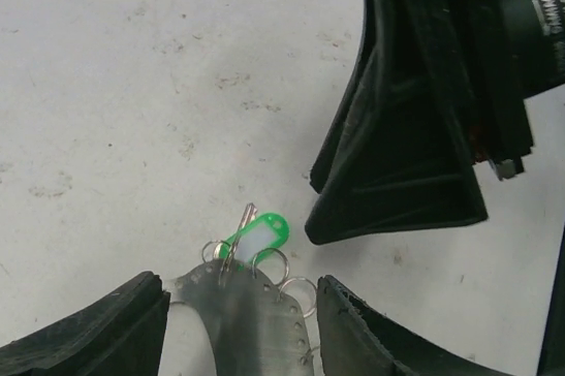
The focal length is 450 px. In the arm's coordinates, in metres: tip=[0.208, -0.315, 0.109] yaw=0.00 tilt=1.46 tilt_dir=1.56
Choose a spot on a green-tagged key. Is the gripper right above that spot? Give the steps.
Green-tagged key: at (263, 232)
Where the gripper would land: (215, 365)
Error right in the image ≈ 0.025 m
Error up in the image ≈ 0.082 m
Image right, in the arm's axes = (cos(yaw), sin(yaw)) = (cos(0.00), sin(0.00)) = (1.000, 0.000)
Image up, in the arm's axes = (-sin(yaw), cos(yaw)) = (0.000, 1.000)
Move = error right * image right + error up * image up = 0.025 * (1.000, 0.000) + 0.082 * (0.000, 1.000) = (0.025, 0.082) m
New position = tip + move = (0.208, -0.315) + (0.025, 0.082) = (0.233, -0.233) m
Distance to move = sqrt(0.025^2 + 0.082^2) = 0.086 m
Lined up (within 0.02 m)? 0.086 >= 0.02, so no
